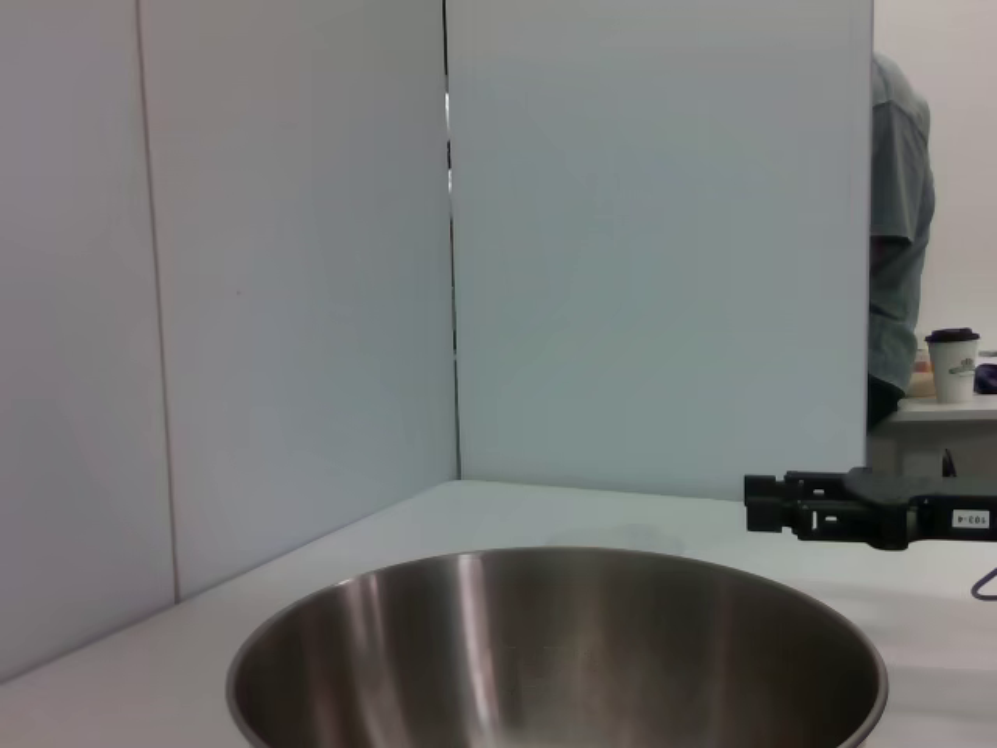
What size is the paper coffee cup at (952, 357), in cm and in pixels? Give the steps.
Real size ≈ 12.0 cm
Opposite edges: (952, 329), (952, 402)
Apparent size = 402 − 329 = 73 px
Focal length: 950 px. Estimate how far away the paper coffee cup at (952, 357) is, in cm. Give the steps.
Distance from the camera = focal length × real size ÷ apparent size = 950 × 12.0 ÷ 73 = 156.2 cm
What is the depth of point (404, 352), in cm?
89.5
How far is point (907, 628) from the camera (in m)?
0.558
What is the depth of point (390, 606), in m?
0.401
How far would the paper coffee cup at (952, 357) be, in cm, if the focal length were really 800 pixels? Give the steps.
Distance from the camera = focal length × real size ÷ apparent size = 800 × 12.0 ÷ 73 = 131.5 cm
